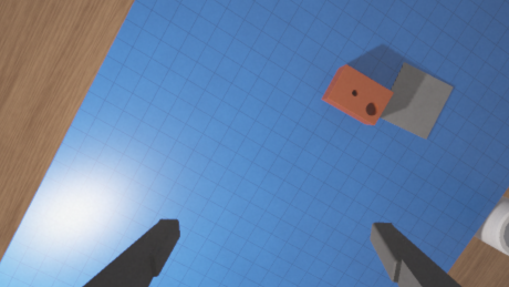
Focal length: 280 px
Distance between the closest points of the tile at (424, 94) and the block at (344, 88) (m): 0.009 m
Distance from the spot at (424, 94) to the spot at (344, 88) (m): 0.141 m
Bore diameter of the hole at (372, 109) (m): 0.019 m
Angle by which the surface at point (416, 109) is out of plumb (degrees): 90 deg
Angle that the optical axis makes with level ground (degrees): 83 deg
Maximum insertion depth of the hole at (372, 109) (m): 0.016 m
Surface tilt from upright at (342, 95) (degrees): 90 deg
